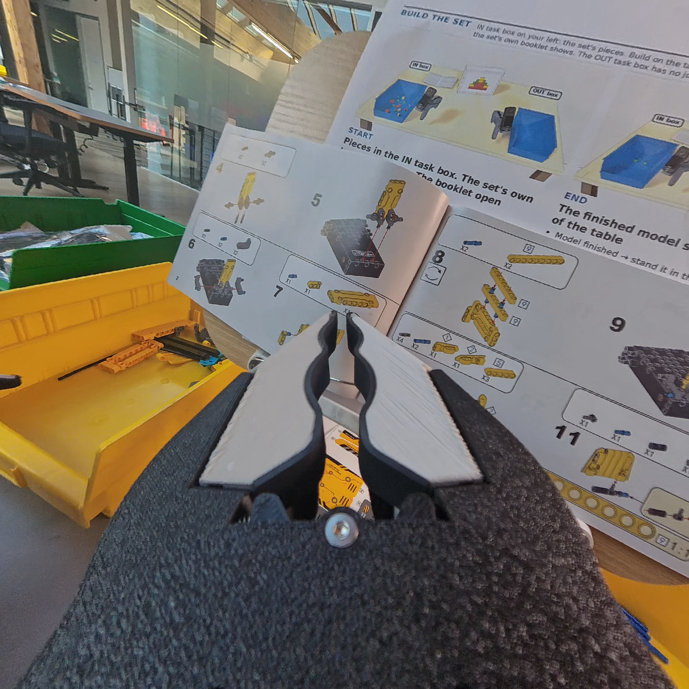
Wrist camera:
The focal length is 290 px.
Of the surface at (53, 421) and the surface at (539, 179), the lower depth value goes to the surface at (539, 179).
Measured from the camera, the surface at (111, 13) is 429.5 cm away.
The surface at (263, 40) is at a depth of 368.7 cm.
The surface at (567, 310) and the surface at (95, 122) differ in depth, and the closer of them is the surface at (567, 310).
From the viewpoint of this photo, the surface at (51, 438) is 26.7 cm away.
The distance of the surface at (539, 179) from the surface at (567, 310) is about 7.3 cm.
